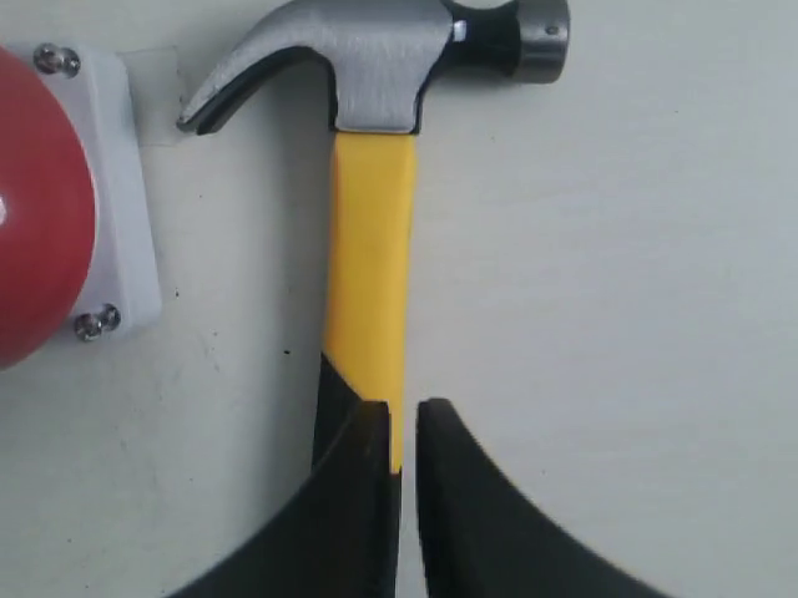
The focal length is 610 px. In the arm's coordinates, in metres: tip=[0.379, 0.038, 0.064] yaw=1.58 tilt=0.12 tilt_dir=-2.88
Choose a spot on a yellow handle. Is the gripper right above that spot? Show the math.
Yellow handle: at (370, 249)
Spot straight below the gripper: (406, 334)
Error right in the image ≈ -0.011 m
Error up in the image ≈ 0.026 m
Image right, in the arm's axes = (cos(yaw), sin(yaw)) = (cos(1.58), sin(1.58)) = (-0.009, 1.000)
Image up, in the arm's axes = (-sin(yaw), cos(yaw)) = (-1.000, -0.009)
Move = error right * image right + error up * image up = -0.011 * (-0.009, 1.000) + 0.026 * (-1.000, -0.009) = (-0.026, -0.011) m
Goal = tip + move = (0.379, 0.038) + (-0.026, -0.011) = (0.353, 0.027) m
Distance to move = sqrt((-0.026)^2 + (-0.011)^2) = 0.028 m
Lined up (within 0.02 m)? 0.028 >= 0.02, so no
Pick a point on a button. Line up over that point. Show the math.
Button: at (38, 224)
Spot straight below the gripper: (406, 334)
Error right in the image ≈ -0.089 m
Error up in the image ≈ 0.036 m
Image right, in the arm's axes = (cos(yaw), sin(yaw)) = (cos(1.58), sin(1.58)) = (-0.009, 1.000)
Image up, in the arm's axes = (-sin(yaw), cos(yaw)) = (-1.000, -0.009)
Move = error right * image right + error up * image up = -0.089 * (-0.009, 1.000) + 0.036 * (-1.000, -0.009) = (-0.035, -0.089) m
Goal = tip + move = (0.379, 0.038) + (-0.035, -0.089) = (0.344, -0.051) m
Distance to move = sqrt((-0.035)^2 + (-0.089)^2) = 0.096 m
Lined up already (within 0.02 m)? 0.096 >= 0.02, so no
